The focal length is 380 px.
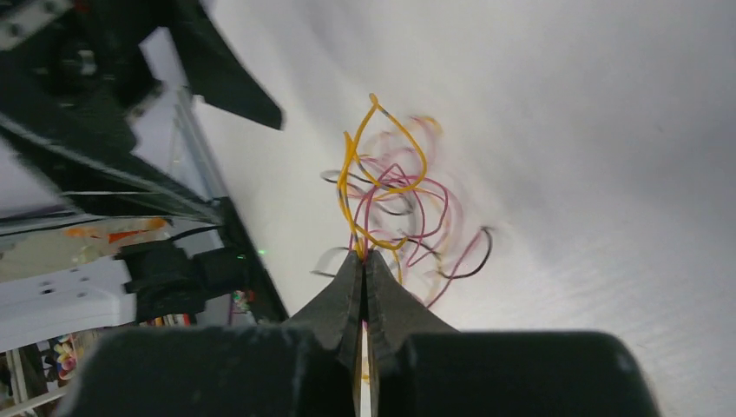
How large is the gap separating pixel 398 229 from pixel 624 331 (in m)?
0.150

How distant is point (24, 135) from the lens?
0.165 meters

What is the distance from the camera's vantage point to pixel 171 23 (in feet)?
0.729

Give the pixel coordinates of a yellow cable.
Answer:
(348, 160)

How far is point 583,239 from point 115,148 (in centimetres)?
23.8

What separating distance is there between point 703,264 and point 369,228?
206 millimetres

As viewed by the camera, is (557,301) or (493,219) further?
(493,219)

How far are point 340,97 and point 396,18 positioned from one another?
7.9cm

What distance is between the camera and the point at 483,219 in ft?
0.740

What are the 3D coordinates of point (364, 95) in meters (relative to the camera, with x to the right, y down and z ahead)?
(-0.002, -0.085, 0.282)

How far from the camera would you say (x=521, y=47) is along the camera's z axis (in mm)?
191

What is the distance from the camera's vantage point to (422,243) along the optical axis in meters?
0.266

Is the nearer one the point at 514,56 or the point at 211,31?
the point at 514,56

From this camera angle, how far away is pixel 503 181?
21.1cm

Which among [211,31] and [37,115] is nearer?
[37,115]

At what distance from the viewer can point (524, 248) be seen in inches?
8.25

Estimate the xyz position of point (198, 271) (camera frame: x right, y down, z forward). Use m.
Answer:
(-0.216, 0.083, 0.477)

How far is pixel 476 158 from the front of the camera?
22.2cm
